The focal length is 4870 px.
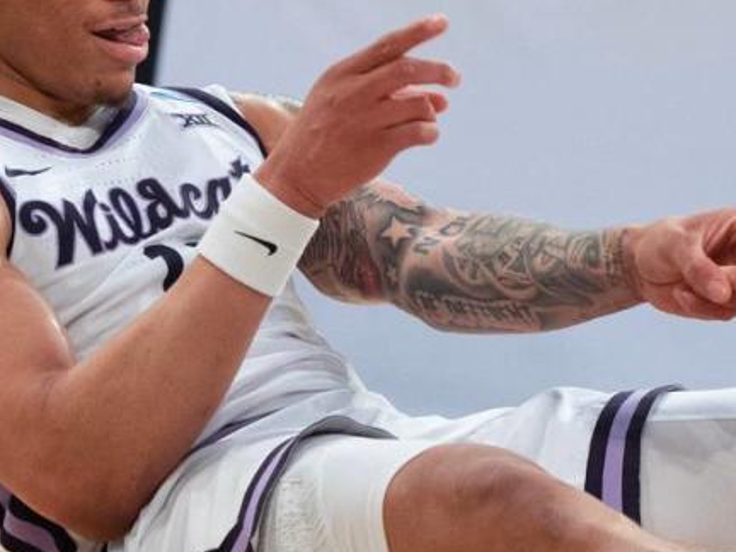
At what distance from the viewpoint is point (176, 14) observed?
8.62 meters

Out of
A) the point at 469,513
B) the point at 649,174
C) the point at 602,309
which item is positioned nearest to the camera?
the point at 469,513

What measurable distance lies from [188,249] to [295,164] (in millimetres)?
634

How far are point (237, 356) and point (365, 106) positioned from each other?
0.32m

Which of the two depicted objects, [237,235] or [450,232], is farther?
[450,232]

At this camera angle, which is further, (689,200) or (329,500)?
(689,200)

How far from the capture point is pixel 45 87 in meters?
5.44

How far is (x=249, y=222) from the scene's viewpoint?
474 cm

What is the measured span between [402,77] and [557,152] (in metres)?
4.16

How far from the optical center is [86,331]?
5.15m

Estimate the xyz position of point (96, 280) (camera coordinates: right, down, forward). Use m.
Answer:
(-0.29, 0.00, 5.19)

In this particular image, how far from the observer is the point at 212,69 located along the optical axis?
8.64 meters

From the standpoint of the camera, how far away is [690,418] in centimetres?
504

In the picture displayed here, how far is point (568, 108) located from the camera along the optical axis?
872 centimetres

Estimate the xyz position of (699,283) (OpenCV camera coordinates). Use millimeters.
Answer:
(334, 8, 4909)

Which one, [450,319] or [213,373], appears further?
[450,319]

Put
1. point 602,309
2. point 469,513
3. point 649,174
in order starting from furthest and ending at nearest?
1. point 649,174
2. point 602,309
3. point 469,513

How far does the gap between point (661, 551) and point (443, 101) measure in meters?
0.54

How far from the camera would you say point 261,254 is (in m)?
4.73

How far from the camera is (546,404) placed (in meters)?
5.18

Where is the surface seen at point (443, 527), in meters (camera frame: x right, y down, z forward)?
(0.07, 0.23, 4.49)

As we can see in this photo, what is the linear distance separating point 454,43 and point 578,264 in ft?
11.1

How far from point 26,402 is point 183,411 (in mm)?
153
